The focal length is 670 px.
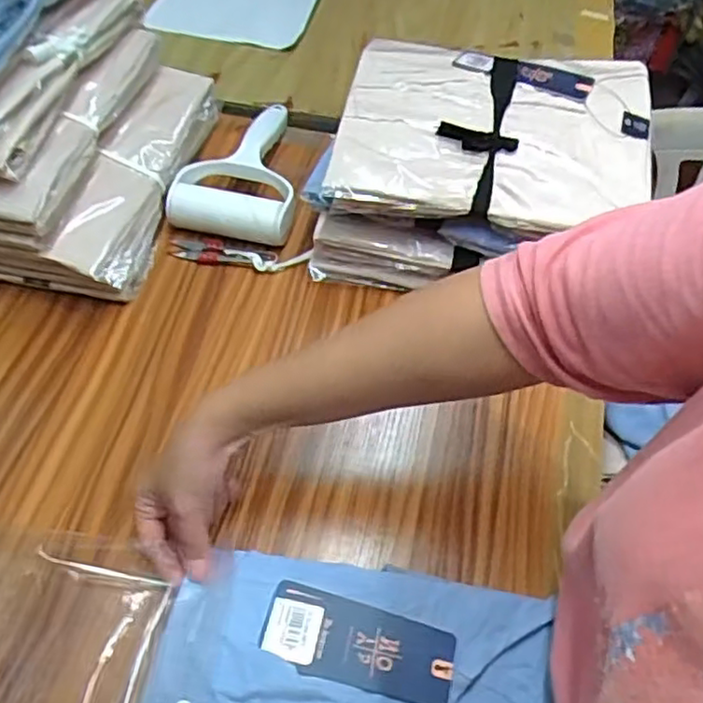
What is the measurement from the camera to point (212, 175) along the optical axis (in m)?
0.65

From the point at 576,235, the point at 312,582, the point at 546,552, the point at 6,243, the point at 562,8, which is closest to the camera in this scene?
the point at 576,235

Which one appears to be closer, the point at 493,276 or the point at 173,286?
the point at 493,276

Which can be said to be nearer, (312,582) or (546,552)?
(312,582)

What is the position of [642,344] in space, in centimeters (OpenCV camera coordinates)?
(13.3, -0.3, 30.6)

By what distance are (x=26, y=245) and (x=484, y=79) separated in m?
0.41

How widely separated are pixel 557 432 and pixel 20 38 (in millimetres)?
526

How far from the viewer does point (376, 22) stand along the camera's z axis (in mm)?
862

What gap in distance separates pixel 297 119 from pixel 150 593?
0.52 m

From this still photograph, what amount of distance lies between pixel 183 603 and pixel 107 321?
0.866ft

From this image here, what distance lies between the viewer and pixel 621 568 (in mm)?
252

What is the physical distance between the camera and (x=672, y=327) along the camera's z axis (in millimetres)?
287

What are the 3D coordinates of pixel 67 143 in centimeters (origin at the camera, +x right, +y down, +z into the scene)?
(-23.5, -17.2, 55.5)

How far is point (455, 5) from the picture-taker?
865 mm

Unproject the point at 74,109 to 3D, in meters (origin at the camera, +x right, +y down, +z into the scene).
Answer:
(-0.237, -0.207, 0.573)

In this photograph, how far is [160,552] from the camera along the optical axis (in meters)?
0.45

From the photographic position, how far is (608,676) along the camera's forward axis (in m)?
0.25

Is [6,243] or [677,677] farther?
[6,243]

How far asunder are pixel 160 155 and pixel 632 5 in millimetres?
1437

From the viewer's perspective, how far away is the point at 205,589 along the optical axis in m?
0.44

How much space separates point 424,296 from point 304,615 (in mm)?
217

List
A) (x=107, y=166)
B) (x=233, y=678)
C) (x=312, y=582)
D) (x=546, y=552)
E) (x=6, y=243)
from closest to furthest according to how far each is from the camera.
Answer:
1. (x=233, y=678)
2. (x=312, y=582)
3. (x=546, y=552)
4. (x=6, y=243)
5. (x=107, y=166)

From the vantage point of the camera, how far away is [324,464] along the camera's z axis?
1.751 ft
